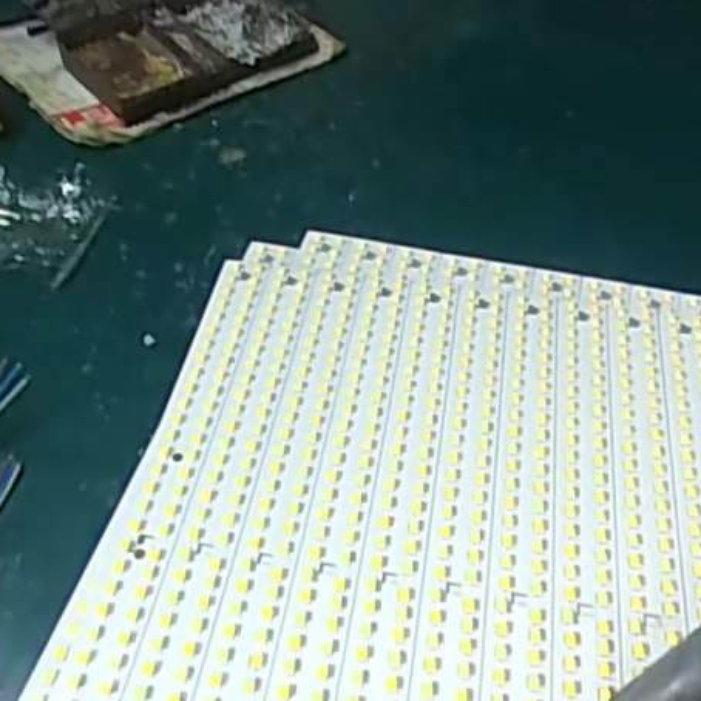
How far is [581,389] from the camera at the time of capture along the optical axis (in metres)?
0.308

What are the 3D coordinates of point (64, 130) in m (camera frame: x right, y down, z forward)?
(-0.127, -0.098, 0.402)

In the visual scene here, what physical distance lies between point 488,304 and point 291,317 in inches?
2.87

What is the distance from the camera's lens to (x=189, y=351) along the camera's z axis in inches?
12.56

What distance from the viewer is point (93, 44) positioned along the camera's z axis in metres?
0.433

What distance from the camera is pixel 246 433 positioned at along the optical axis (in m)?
0.294

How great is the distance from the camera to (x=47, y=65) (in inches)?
17.19

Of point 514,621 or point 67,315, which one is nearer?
point 514,621

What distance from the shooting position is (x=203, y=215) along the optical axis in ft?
1.226

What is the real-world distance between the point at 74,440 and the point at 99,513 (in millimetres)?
30

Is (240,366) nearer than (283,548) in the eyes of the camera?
No

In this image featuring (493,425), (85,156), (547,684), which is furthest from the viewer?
(85,156)

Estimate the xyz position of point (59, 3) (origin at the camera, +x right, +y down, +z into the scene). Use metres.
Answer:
(-0.140, -0.167, 0.433)

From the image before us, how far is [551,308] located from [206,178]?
0.520 ft

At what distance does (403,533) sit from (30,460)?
0.391ft

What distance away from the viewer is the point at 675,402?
305mm

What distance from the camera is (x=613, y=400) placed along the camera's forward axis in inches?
12.02

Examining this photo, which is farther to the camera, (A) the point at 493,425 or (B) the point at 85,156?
(B) the point at 85,156

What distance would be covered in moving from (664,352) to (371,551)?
13.1 centimetres

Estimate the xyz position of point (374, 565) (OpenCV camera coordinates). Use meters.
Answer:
(0.007, 0.061, 0.261)

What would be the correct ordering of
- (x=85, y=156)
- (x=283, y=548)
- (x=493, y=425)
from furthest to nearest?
(x=85, y=156), (x=493, y=425), (x=283, y=548)

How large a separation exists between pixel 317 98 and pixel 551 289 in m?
0.160

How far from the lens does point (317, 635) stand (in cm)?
24.7
